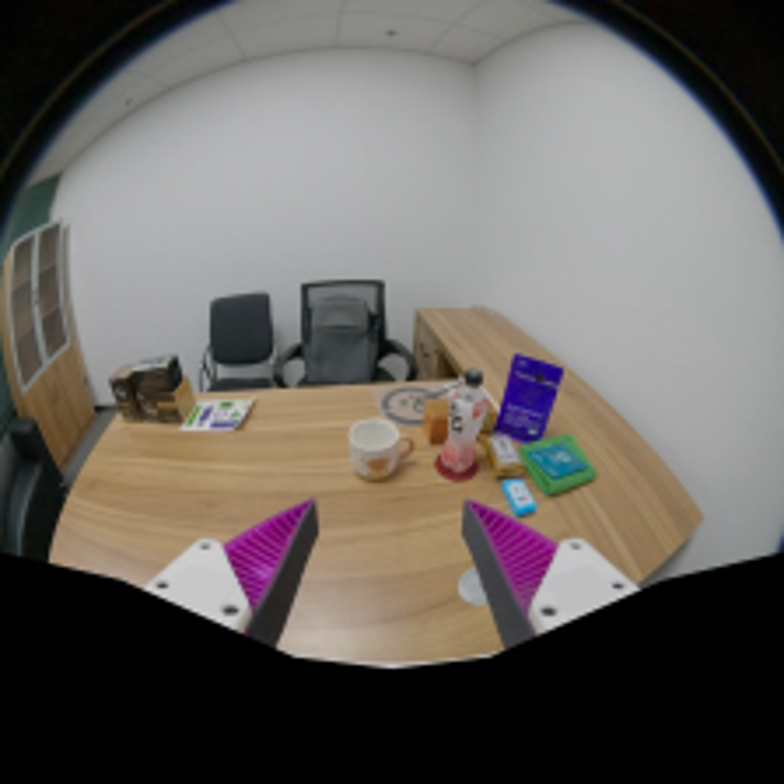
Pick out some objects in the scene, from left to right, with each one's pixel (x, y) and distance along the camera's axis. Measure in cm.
1. brown cardboard box: [173, 407], 63.3 cm
2. booklet: [211, 414], 71.2 cm
3. black office chair: [239, 323], 148.7 cm
4. black office chair: [344, 337], 134.7 cm
5. white mug: [376, 446], 60.2 cm
6. wooden cabinet: [428, 351], 137.6 cm
7. pink plastic bottle: [467, 411], 50.1 cm
8. blue small packet: [516, 491], 51.6 cm
9. purple bag: [530, 390], 63.2 cm
10. blue small packet: [558, 460], 56.6 cm
11. green packet: [558, 442], 62.4 cm

